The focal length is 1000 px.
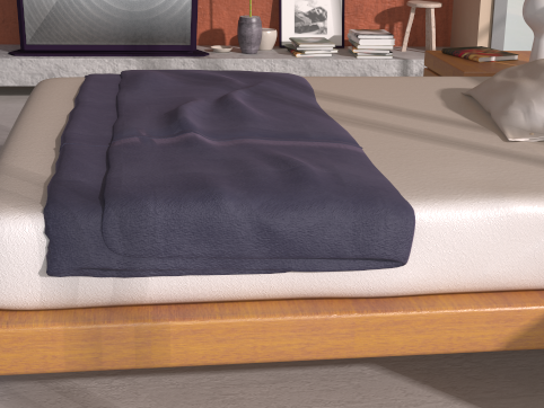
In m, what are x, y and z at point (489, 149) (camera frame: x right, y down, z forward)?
(0.66, -0.17, 3.01)

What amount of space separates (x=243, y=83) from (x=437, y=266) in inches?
59.1

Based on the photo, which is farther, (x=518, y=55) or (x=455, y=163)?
(x=518, y=55)

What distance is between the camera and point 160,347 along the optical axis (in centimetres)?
243

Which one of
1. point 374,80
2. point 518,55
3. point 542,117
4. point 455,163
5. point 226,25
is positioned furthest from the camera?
point 226,25

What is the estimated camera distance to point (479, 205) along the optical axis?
99.0 inches

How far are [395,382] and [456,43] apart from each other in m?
4.67

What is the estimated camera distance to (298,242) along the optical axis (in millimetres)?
2415

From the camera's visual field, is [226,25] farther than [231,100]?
Yes

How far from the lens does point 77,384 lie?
9.00ft

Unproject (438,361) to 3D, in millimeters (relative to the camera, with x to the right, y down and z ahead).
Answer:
(486, 459, 2908)

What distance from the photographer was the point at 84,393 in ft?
8.84

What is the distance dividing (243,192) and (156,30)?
164 inches

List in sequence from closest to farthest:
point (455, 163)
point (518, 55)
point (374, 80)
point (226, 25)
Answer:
point (455, 163)
point (374, 80)
point (518, 55)
point (226, 25)

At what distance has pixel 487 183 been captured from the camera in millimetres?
2661

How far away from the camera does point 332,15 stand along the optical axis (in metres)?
6.93

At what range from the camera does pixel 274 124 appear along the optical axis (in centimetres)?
315

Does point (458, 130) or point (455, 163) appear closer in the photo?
point (455, 163)

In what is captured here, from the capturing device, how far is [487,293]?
260 centimetres

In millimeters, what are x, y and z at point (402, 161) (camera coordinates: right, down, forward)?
(373, -121, 2846)

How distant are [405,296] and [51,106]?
154 cm

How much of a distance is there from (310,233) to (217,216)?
0.75 ft

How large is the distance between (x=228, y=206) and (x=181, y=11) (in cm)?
422
